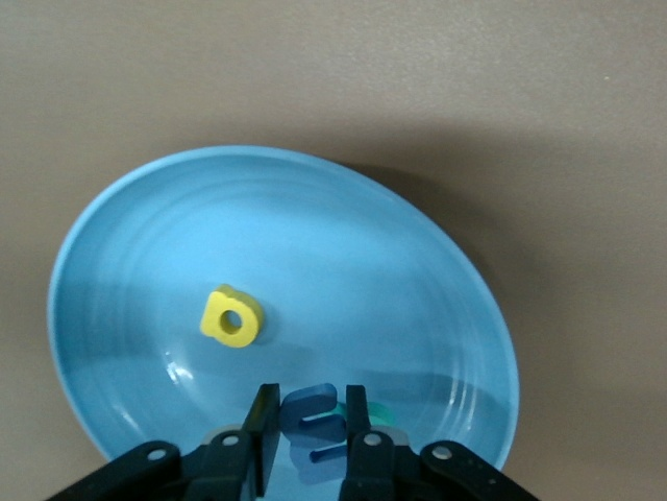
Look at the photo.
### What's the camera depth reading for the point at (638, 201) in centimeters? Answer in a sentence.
The photo places the point at (638, 201) at a depth of 14.1 cm.

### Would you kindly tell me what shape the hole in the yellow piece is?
Round

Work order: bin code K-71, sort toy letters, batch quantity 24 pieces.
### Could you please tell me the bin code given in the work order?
K-71

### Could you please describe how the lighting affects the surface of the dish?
The light leaves a few bright, glossy reflections on the dish.

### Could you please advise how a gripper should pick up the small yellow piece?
Gently, by its outer edges

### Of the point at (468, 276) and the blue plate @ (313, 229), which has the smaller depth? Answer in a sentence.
In the depth comparison of the point at (468, 276) and the blue plate @ (313, 229), the closer one is the point at (468, 276).

